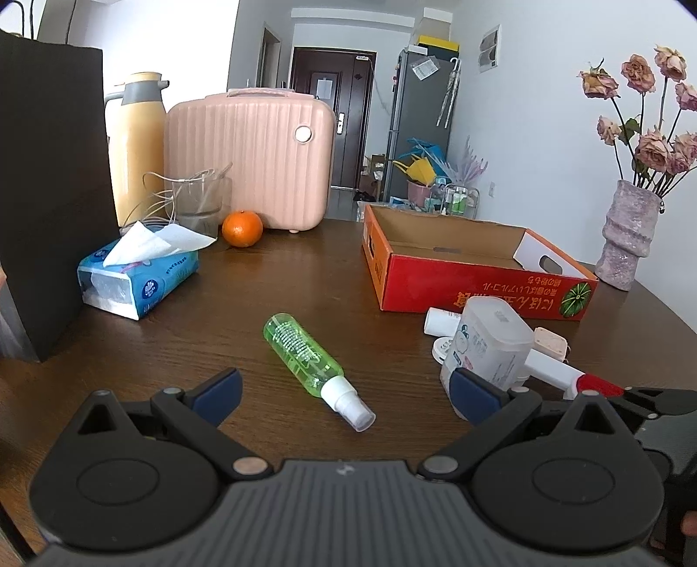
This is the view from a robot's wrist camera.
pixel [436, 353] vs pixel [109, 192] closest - Pixel [436, 353]
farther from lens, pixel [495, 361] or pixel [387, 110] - Pixel [387, 110]
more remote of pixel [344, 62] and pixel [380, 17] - Pixel [344, 62]
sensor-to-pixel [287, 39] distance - 11.3 feet
